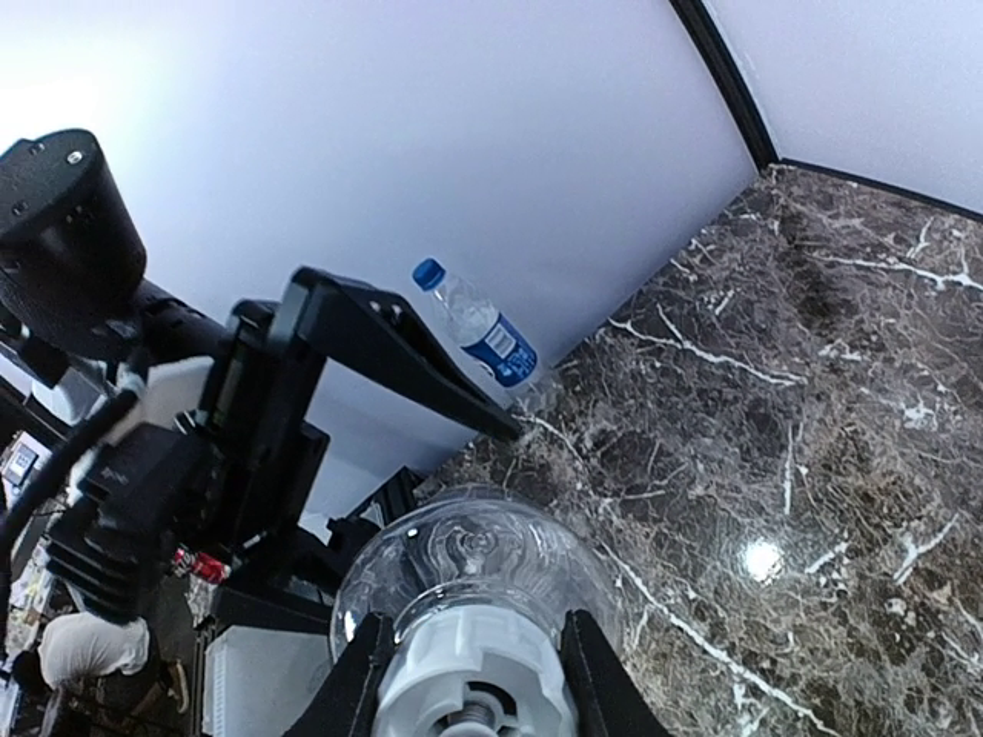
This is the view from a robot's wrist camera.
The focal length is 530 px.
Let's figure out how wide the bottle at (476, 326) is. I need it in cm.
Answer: Around 5.8 cm across.
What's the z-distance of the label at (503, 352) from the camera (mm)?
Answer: 578 mm.
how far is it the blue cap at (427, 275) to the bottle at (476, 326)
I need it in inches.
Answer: Somewhere around 3.0 in.
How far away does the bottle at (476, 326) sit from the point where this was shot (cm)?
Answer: Close to 55.7 cm.
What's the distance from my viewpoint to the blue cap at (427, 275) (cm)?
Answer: Maybe 52.7 cm.
